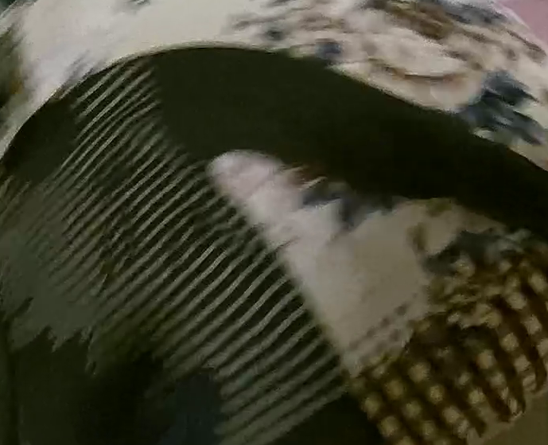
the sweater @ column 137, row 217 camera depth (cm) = 58.8
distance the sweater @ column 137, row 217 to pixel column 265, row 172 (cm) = 17.0
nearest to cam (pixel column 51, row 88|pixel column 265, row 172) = pixel column 265, row 172
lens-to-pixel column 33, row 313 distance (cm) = 62.1
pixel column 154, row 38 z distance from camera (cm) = 67.0
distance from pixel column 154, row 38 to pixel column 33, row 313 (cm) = 41.2
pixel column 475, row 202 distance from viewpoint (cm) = 44.5
